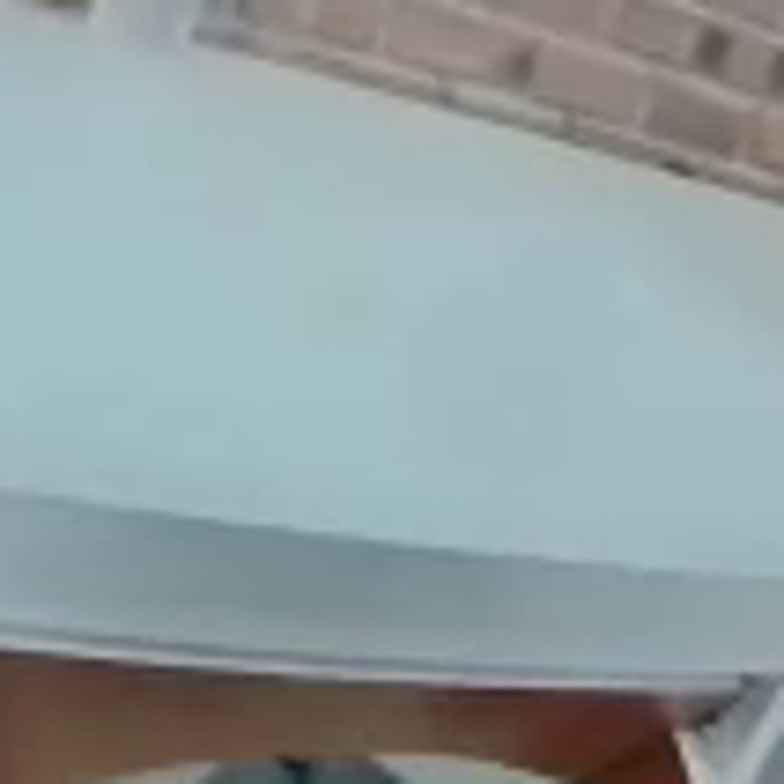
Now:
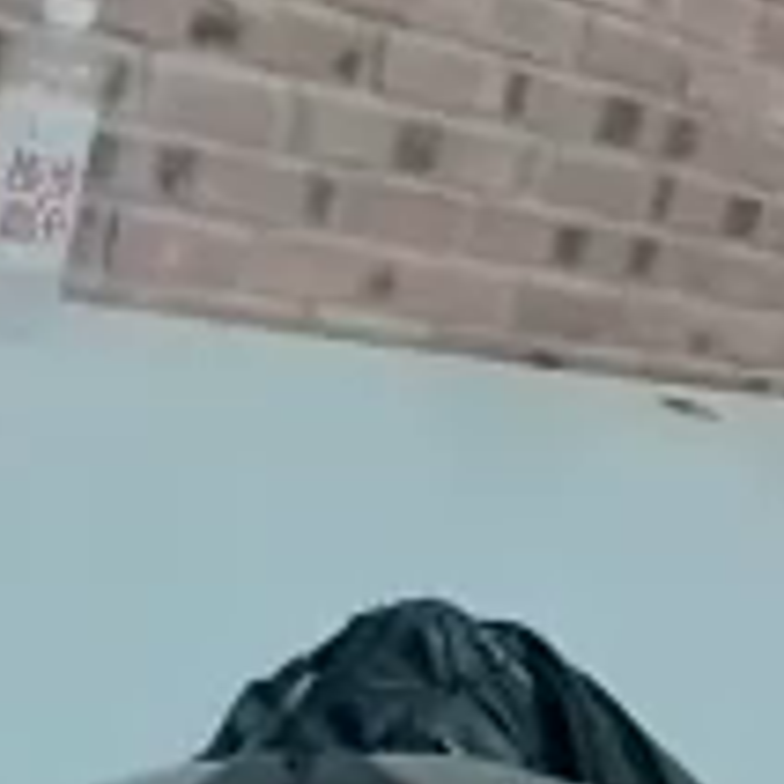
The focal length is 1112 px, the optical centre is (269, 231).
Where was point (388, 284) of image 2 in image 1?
[527, 64]
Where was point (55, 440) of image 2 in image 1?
[203, 117]
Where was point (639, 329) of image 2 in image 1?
[775, 149]
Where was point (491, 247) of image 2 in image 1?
[634, 39]
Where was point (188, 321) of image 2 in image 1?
[320, 78]
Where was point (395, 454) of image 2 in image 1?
[549, 195]
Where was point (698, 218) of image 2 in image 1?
out of view
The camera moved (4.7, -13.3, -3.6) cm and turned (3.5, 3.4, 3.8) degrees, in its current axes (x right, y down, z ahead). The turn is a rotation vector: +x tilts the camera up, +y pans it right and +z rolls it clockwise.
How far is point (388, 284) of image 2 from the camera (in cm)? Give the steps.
Same point in image 1: (527, 64)
Lens distortion: small
Corrected for the turn = (527, 64) rotated by (-3.5, -3.4, -3.8) degrees = (448, 120)
Parallax in y = 120 − 284 = -164 px
Pixels from centre = 120 − 231 = -111 px
Depth = (focal length × move down − pixels from centre × move ahead) ÷ parallax = (1112 × (-13.3) − (-111) × (-3.6)) ÷ (-164) = (-14789.6 − 399.6) ÷ (-164) = -15189.2 ÷ (-164) = 92.6 cm
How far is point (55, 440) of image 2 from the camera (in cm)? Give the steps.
Same point in image 1: (203, 117)
Lens distortion: small
Corrected for the turn = (203, 117) rotated by (-3.5, -3.4, -3.8) degrees = (132, 192)
Parallax in y = 192 − 440 = -248 px
Pixels from centre = 192 − 231 = -39 px
Depth = (focal length × move down − pixels from centre × move ahead) ÷ parallax = (1112 × (-13.3) − (-39) × (-3.6)) ÷ (-248) = (-14789.6 − 140.4) ÷ (-248) = -14930 ÷ (-248) = 60.2 cm
